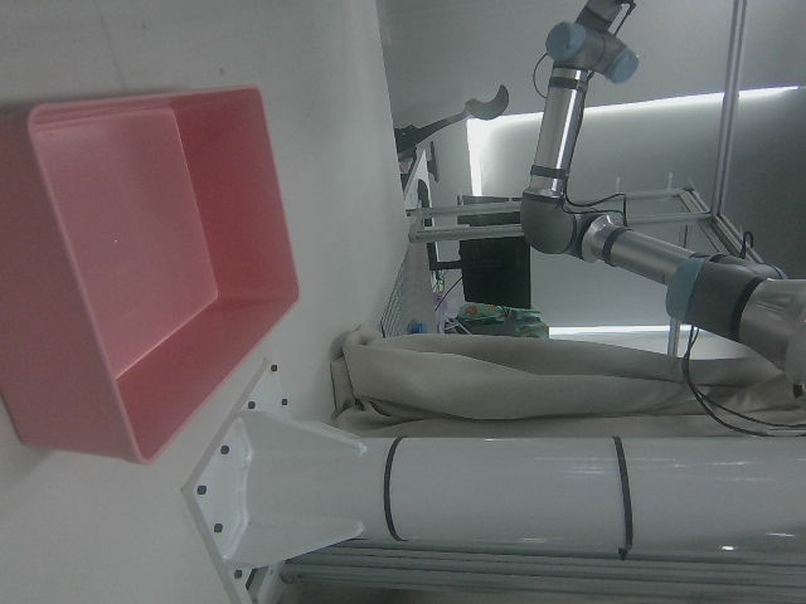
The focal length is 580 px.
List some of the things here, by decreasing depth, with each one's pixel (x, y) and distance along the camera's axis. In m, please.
1. beige fabric sheet: [432, 385], 1.046 m
2. pink plastic bin: [145, 251], 0.570 m

